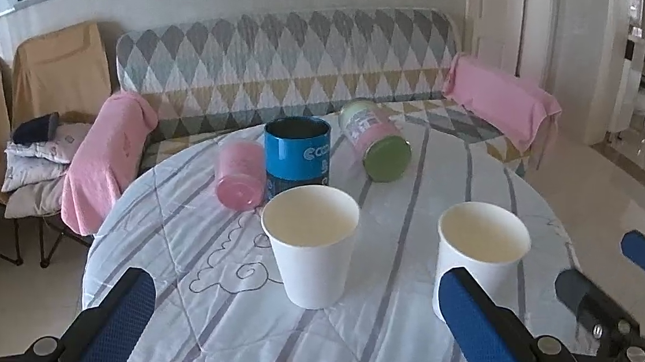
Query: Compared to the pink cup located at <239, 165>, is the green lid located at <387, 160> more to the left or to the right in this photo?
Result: Right
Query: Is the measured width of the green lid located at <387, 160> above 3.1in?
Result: No
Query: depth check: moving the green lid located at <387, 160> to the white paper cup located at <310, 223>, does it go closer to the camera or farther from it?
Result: Closer
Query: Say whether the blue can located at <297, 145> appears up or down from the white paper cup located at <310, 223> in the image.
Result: Up
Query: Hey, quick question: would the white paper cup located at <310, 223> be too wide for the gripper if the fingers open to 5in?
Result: No
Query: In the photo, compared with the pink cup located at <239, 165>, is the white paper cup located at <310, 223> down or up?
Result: Down
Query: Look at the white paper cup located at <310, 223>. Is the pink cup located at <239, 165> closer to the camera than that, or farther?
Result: Farther
